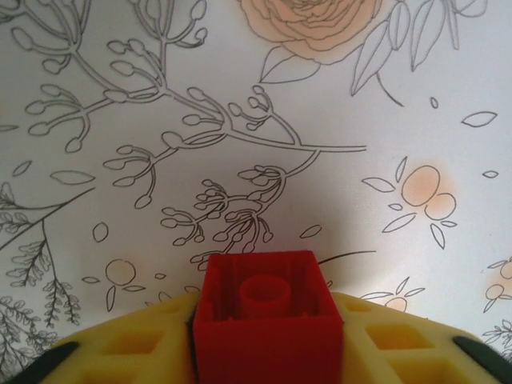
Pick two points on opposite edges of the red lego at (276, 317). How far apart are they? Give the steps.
True size ~ 3.2 cm
Opposite edges: (195, 317), (340, 317)
Size in the image = 340 - 195 = 145 px
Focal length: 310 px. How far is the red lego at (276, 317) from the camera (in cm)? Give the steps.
Depth = focal length * true size / size in the image = 310 * 3.2 / 145 = 6.8 cm
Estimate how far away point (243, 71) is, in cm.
8.0
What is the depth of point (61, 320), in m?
0.097
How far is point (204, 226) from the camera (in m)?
0.091
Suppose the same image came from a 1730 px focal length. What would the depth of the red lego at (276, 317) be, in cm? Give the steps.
Depth = focal length * true size / size in the image = 1730 * 3.2 / 145 = 38.2 cm
